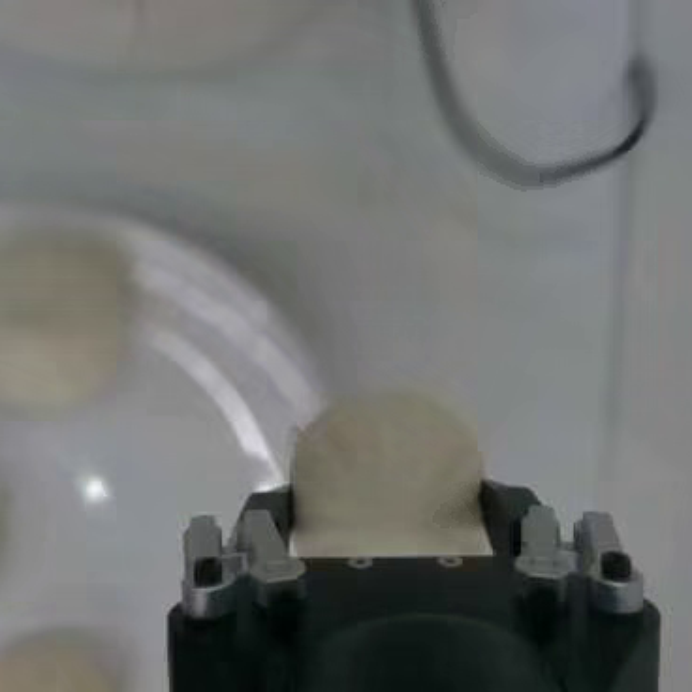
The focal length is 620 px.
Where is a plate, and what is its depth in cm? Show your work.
Pixel: (158, 456)
Edges: (38, 205), (38, 629)
Apparent size = 629 − 205 = 424 px
Physical size ≈ 21.9 cm
Depth = focal length × physical size / apparent size = 620 × 21.9 / 424 = 32.0 cm
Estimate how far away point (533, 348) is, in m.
0.427
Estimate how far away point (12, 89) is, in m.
0.323
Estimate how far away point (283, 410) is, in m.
0.350
